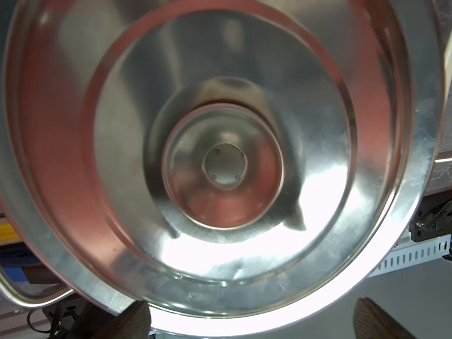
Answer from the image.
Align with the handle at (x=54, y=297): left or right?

left

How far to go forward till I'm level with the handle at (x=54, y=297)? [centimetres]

~3.6 cm

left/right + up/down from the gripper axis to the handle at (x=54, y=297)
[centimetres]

left by 13.4 cm, down by 3.9 cm

